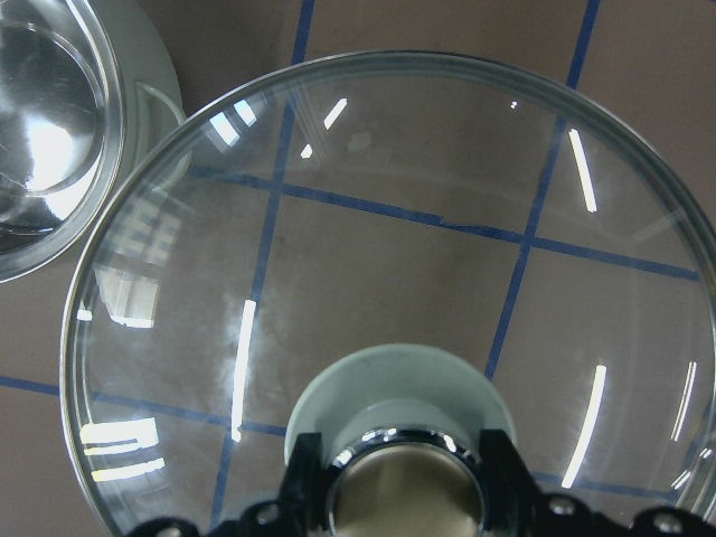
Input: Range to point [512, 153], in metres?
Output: Approximately 0.348 metres.
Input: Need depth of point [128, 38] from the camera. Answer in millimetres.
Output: Approximately 343 millimetres.
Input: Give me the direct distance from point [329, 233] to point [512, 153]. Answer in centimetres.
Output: Approximately 17.1 centimetres.
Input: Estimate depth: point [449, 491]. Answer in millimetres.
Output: Approximately 128 millimetres.
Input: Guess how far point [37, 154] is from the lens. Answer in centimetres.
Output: Approximately 41.1 centimetres.
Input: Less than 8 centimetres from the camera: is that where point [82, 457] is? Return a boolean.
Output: False
